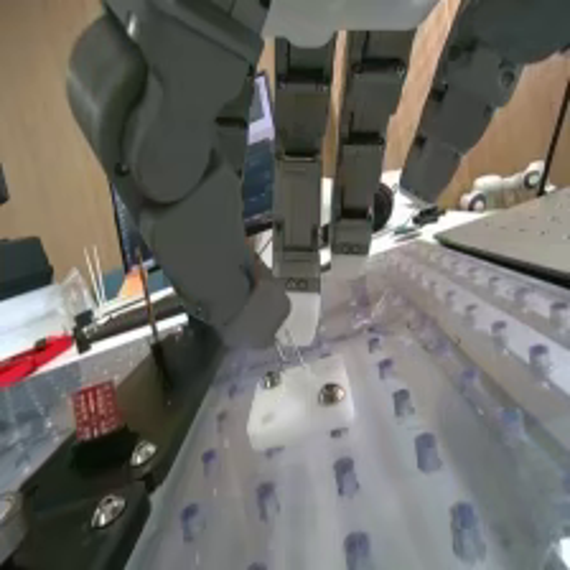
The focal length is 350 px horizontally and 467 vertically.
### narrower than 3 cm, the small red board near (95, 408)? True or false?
True.

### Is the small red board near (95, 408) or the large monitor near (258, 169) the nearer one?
The small red board, I think.

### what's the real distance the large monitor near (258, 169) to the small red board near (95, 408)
Somewhere around 33.9 in.

